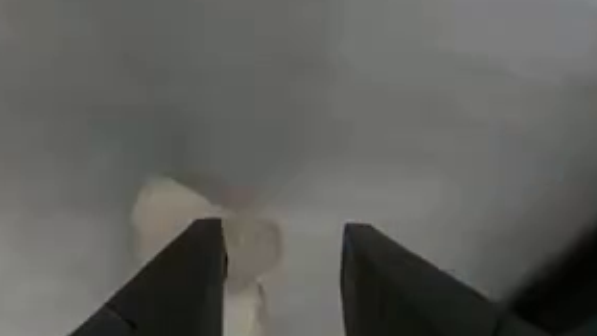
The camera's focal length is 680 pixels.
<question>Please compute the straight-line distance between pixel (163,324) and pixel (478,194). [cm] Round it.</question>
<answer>~8 cm</answer>
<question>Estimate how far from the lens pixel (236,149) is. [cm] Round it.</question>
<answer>~11 cm</answer>
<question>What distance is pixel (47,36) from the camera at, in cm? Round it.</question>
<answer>~9 cm</answer>
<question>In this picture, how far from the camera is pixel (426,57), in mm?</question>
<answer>~107 mm</answer>
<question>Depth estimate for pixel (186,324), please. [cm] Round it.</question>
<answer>~7 cm</answer>
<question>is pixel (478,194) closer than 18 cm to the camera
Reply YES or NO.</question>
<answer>YES</answer>
